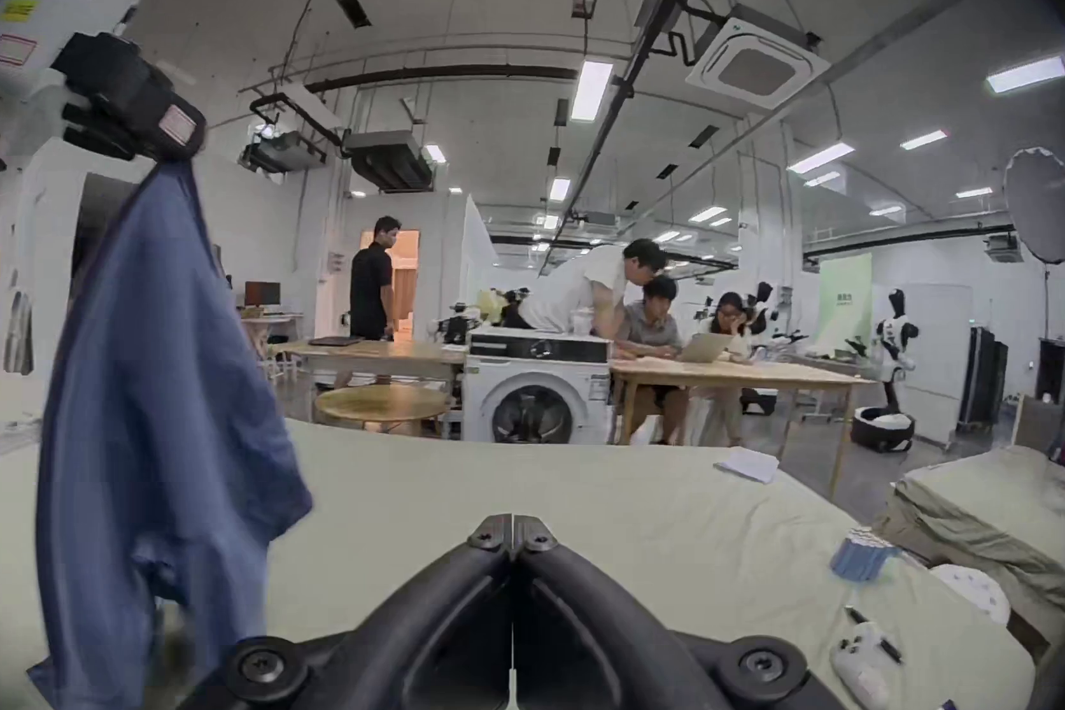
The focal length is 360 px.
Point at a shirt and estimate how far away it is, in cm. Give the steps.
Location: (564, 290)
Endpoints: (525, 321), (623, 263)
Apparent size = √((623 - 525)² + (321 - 263)²) = 114 px
True size ≈ 62.7 cm
Depth = focal length × true size / apparent size = 360 × 62.7 / 114 = 198.0 cm
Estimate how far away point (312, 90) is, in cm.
319.6
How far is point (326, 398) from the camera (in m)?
1.80
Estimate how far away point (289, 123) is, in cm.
429.5
